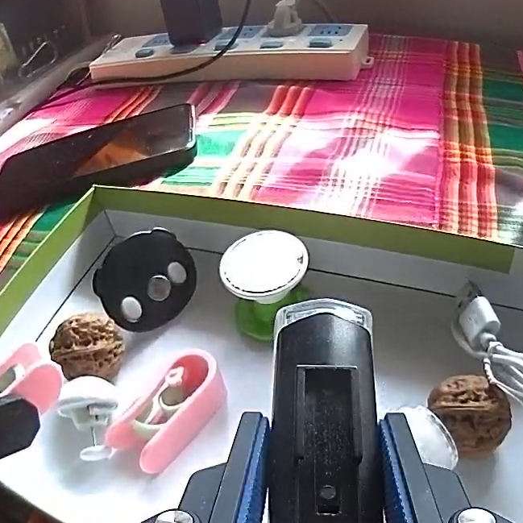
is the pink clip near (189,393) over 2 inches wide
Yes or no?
no

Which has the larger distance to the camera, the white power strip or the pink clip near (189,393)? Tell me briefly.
I think the white power strip.

